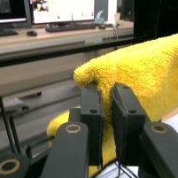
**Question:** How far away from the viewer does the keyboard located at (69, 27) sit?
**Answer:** 5.4 feet

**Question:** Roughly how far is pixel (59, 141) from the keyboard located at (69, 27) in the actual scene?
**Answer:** 5.5 feet

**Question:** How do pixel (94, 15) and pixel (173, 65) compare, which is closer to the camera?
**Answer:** Pixel (173, 65)

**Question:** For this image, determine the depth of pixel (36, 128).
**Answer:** 5.2 feet

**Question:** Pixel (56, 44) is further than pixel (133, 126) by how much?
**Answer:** 4.4 feet

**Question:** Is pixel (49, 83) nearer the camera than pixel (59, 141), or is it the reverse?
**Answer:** Pixel (59, 141)

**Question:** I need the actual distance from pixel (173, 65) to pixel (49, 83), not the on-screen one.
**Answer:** 4.7 feet

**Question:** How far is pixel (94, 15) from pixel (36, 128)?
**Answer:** 3.9 feet

